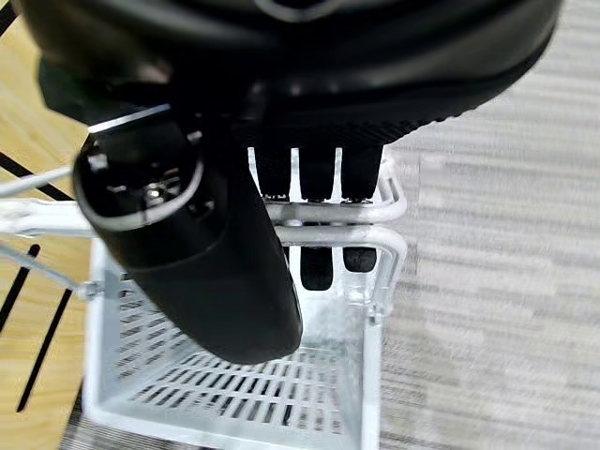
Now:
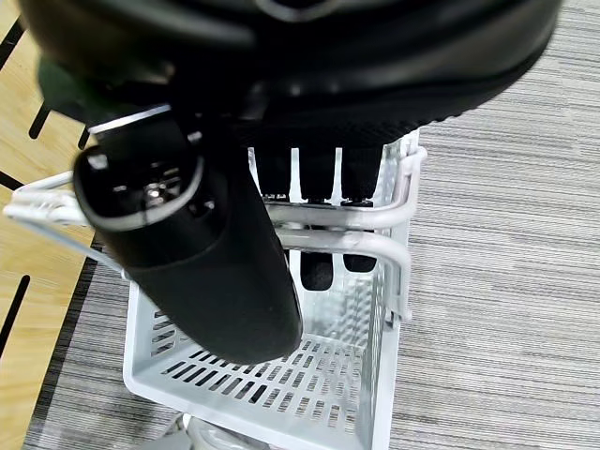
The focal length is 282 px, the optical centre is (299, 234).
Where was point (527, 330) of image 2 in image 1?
[581, 359]
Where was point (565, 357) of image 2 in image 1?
out of view
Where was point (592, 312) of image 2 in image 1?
out of view
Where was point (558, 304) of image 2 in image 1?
out of view
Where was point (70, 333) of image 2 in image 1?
hidden
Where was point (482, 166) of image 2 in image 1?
[529, 181]
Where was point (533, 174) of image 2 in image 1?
[586, 190]
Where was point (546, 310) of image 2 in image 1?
out of view
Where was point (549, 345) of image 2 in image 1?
out of view
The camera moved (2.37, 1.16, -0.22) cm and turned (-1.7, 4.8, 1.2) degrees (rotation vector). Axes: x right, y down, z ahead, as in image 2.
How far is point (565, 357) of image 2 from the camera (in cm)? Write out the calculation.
Same point in image 1: out of view, so can't triangulate
Depth by eye: about 52.8 cm
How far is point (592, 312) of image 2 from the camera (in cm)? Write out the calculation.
Same point in image 1: out of view, so can't triangulate
Depth by eye: about 54.9 cm
